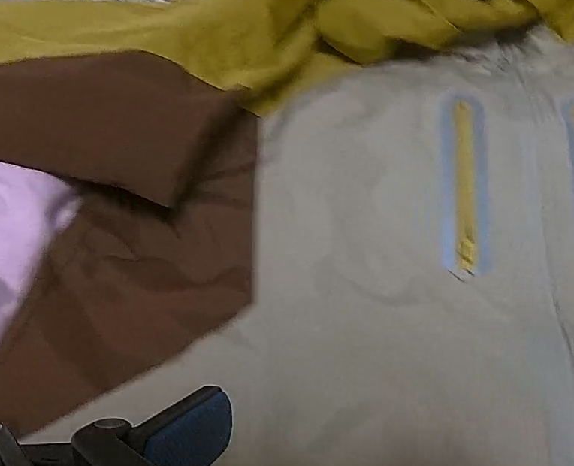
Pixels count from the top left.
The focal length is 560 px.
Operator: How far is the spot at pixel column 329, row 318 away from the jacket at column 481, row 309? I need it in centimeters. Number only.
Robot: 8.5
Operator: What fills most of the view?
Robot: Fabric that looks like clothing
Operator: From this vantage point, how far off is the jacket at column 481, row 309? I need it in centimeters. Number only.
Robot: 29.9
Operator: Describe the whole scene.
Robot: A close view shows pale grey fabric, likely part of a jacket, with a yellow zip edged in light blue. Brown fabric lies folded on the left, with mustard yellow fabric along the top and a patch of pale purple at the left edge. A dark part of the gripper shows at the bottom left.
Operator: Depth estimate for the spot at pixel column 102, row 285, please. I need it in centimeters. Number only.
Robot: 29.7
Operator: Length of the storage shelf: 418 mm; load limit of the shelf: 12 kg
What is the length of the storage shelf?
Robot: 418 mm
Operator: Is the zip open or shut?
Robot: The zip looks shut.
